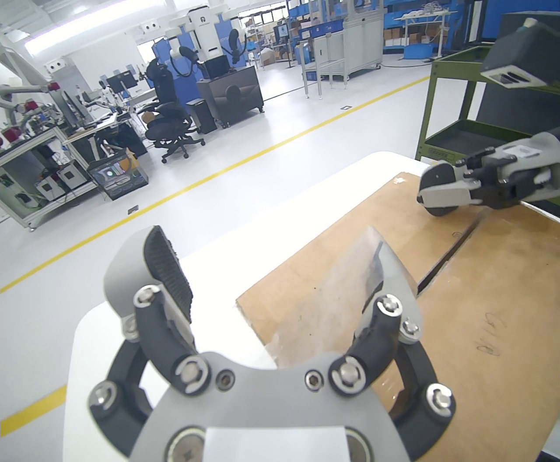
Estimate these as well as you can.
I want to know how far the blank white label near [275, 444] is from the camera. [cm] about 4.7 cm
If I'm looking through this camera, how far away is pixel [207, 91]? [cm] about 314.8 cm
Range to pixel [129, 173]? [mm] about 2396 mm
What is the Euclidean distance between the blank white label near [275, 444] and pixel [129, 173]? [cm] about 298.7 cm
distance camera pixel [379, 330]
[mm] about 74 mm
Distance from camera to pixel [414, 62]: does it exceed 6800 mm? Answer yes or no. no
